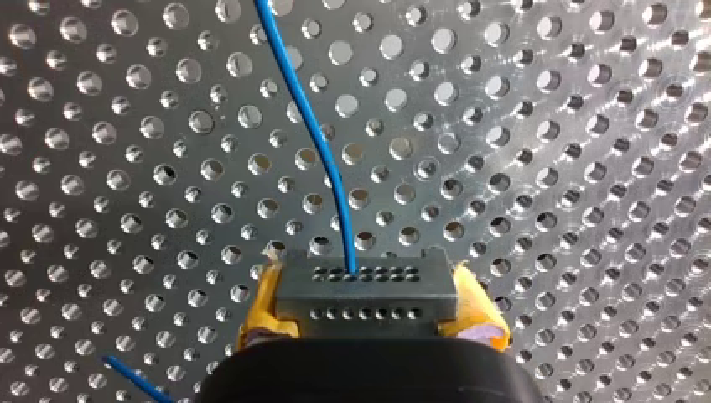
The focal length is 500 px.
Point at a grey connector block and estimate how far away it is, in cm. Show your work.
Location: (391, 301)
Endpoints: (277, 294), (455, 292)
Size in the image = sqrt((455 - 277)^2 + (294 - 292)^2) = 178 px
Physical size: about 4.1 cm
Distance = focal length * physical size / size in the image = 500 * 4.1 / 178 = 11.5 cm
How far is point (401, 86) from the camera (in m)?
0.202
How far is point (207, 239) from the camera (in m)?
0.227
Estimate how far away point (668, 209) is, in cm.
22.1
